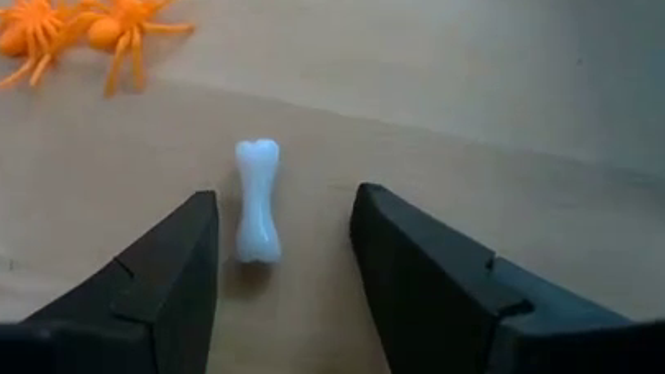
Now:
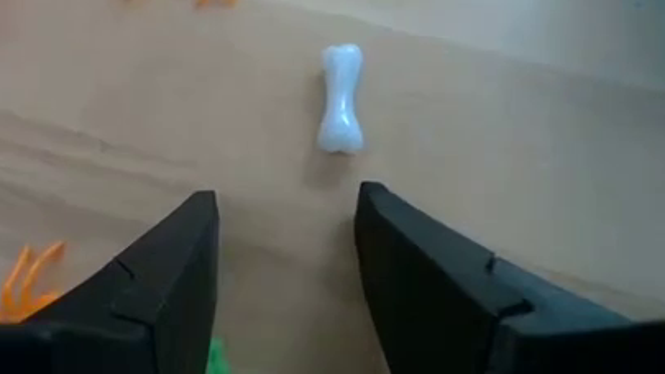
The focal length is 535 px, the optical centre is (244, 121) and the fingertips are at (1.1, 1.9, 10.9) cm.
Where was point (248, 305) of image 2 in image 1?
out of view
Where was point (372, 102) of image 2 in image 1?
[293, 195]
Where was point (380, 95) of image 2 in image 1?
[302, 187]
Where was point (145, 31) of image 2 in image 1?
[50, 131]
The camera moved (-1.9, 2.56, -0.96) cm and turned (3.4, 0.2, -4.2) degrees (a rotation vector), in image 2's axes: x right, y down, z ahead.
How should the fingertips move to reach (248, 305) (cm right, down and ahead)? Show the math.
In image 1: out of view, so can't triangulate
Depth by eye ≈ 9.8 cm
Right of the camera = (x - centre x) × depth / focal length = (248 - 244) × 9.8 / 535 = 0.1 cm
Down from the camera = (y - centre y) × depth / focal length = (305 - 121) × 9.8 / 535 = 3.4 cm
Offset = (right, down, depth) - fingertips = (0.1, 3.4, 9.8) - (1.1, 1.9, 10.9) = (-1.0, 1.5, -1.1) cm
If I closed now, would that point be between the fingertips? maybe
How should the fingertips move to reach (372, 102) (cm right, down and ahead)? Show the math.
In image 1: (293, 195)
Lens distortion: small
Without the rotation = (293, 195) rotated by (-3.4, -0.2, 4.2) degrees = (285, 231)
Disparity in y = 231 - 102 = 129 px
Pixels from centre = 231 - 121 = 110 px
Depth = (focal length × move down - pixels from centre × move ahead) / disparity = (535 × 2.56 - 110 × (-0.96)) / 129 = (1369.6 - (-105.6)) / 129 = 1475.2 / 129 = 11.4 cm
Right of the camera = (x - centre x) × depth / focal length = (372 - 244) × 11.4 / 535 = 2.7 cm
Down from the camera = (y - centre y) × depth / focal length = (102 - 121) × 11.4 / 535 = -0.4 cm
Offset = (right, down, depth) - fingertips = (2.7, -0.4, 11.4) - (1.1, 1.9, 10.9) = (1.6, -2.3, 0.5) cm
If I closed now, would that point be between the fingertips? no
